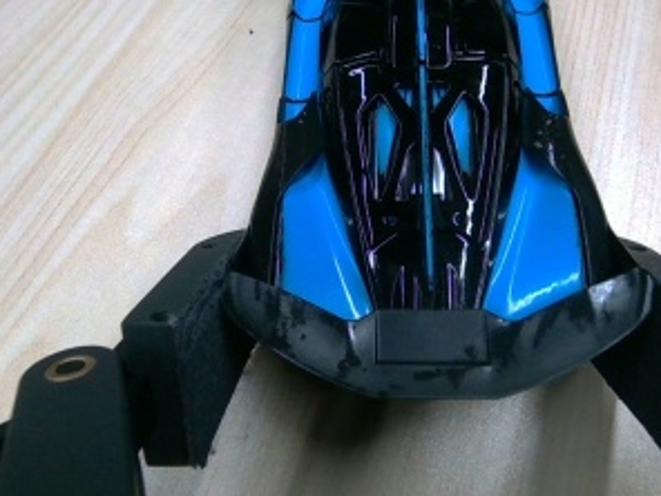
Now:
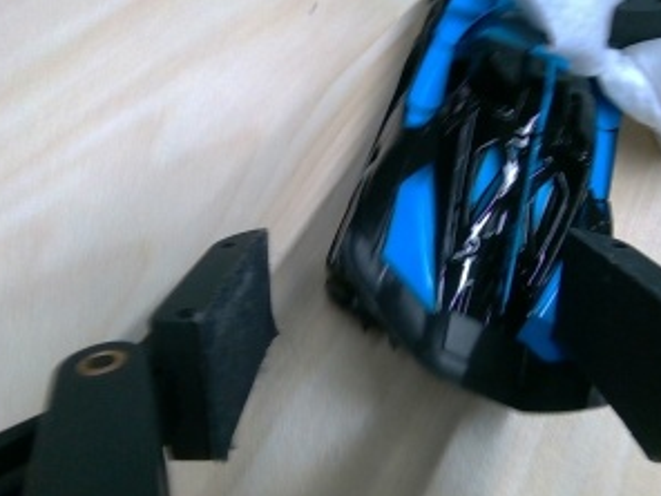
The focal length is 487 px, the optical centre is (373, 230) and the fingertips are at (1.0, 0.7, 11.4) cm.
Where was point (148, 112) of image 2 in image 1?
[114, 203]
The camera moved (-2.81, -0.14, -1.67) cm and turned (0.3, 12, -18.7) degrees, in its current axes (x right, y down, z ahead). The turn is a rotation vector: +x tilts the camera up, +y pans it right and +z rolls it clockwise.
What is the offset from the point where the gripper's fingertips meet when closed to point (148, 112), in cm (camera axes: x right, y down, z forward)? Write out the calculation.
Match in image 1: (114, 203)
Lens distortion: small
Corrected for the turn = (114, 203) rotated by (-0.3, -12, 18.7) degrees = (-7, 90)
Parallax in x = -7 - 148 = -155 px
Pixels from centre = -7 - 373 = -380 px
Depth = (focal length * move right - pixels from centre * move ahead) / parallax = (487 * (-2.81) - (-380) * (-1.67)) / (-155) = (-1368.47 - 634.6) / (-155) = -2003.07 / (-155) = 12.9 cm
Right of the camera = (x - centre x) * depth / focal length = (148 - 373) * 12.9 / 487 = -6.0 cm
Down from the camera = (y - centre y) * depth / focal length = (112 - 230) * 12.9 / 487 = -3.1 cm
From the fingertips = (right, down, depth) - fingertips = (-6.0, -3.1, 12.9) - (1.0, 0.7, 11.4) = (-7.0, -3.8, 1.5) cm
Would the fingertips close on that exact spot? no
